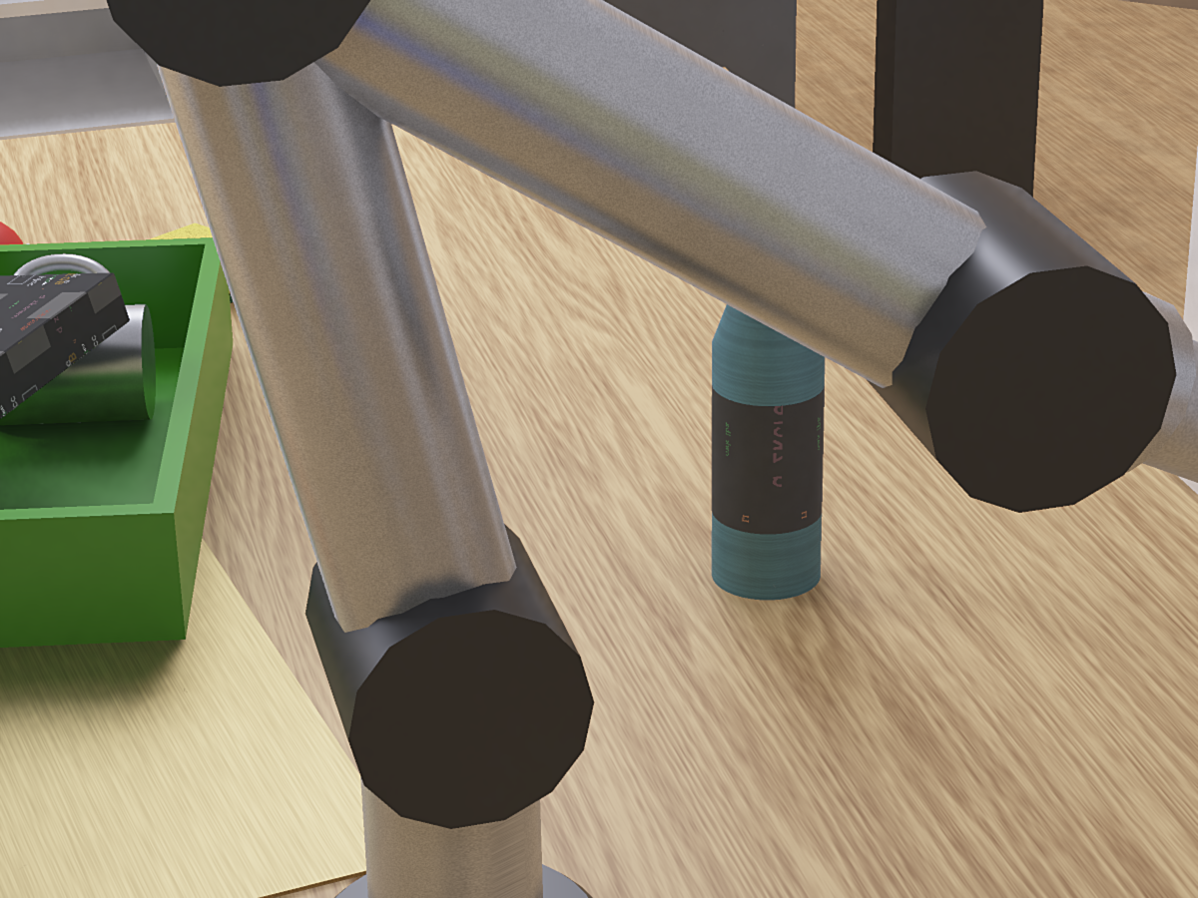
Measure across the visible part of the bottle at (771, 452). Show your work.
Physical size ~ 5.9 cm
Opposite edges: (712, 452), (823, 452)
Size in pixels = 823 - 712 = 111 px
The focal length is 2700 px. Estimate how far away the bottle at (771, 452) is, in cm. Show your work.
Distance = focal length * physical size / size in pixels = 2700 * 5.9 / 111 = 143.5 cm
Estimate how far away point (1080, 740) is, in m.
1.324
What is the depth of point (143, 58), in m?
3.037
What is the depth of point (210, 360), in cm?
162.2
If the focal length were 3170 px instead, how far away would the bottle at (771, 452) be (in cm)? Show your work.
Distance = focal length * physical size / size in pixels = 3170 * 5.9 / 111 = 168.5 cm
